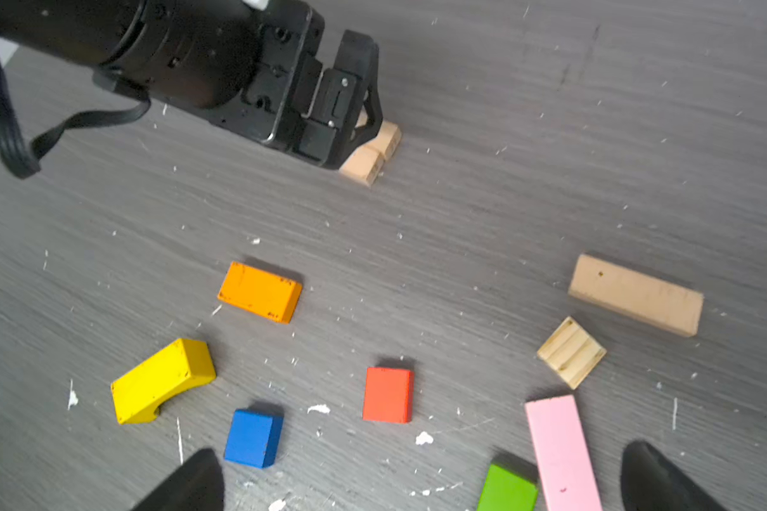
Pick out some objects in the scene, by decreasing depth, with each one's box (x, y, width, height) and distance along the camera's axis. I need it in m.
orange block: [218, 262, 84, 62]; 0.311 m
rectangular wooden block: [111, 339, 105, 85]; 0.292 m
blue cube: [224, 410, 59, 59]; 0.279 m
orange block: [363, 367, 50, 57]; 0.273 m
rectangular wooden block: [538, 316, 68, 73]; 0.262 m
rectangular wooden block: [569, 254, 135, 83]; 0.260 m

